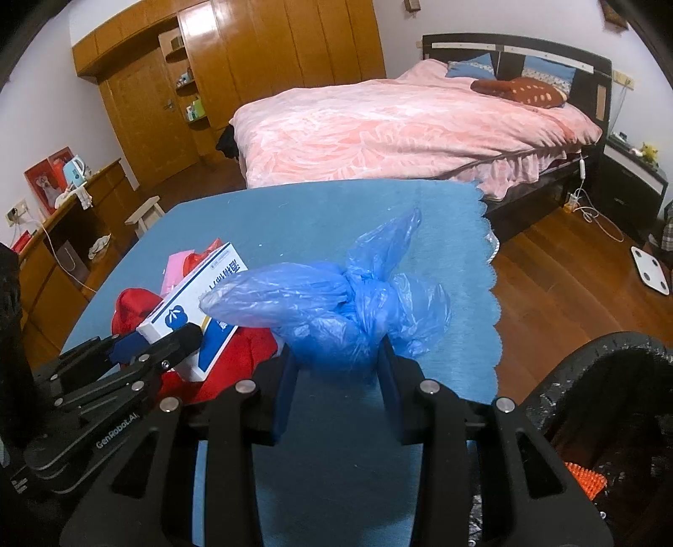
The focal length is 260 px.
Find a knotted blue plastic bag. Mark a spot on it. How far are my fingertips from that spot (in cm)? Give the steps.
Where the fingertips would meet: pixel (340, 347), depth: about 12.9 cm
Knotted blue plastic bag: pixel (332, 314), depth: about 11.0 cm
Forward = object depth - fingertip depth = 11.0 - 12.9 = -1.9 cm
Right of the fingertips: about -0.3 cm
Down from the fingertips: about -2.0 cm
Total distance = sqrt(forward^2 + right^2 + down^2) = sqrt((-1.9)^2 + (-0.3)^2 + (-2.0)^2) = 2.8 cm
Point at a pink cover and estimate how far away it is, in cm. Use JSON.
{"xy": [421, 124], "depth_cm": 54.9}
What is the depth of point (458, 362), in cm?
16.0
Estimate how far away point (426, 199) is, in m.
0.303
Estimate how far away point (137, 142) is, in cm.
228.4
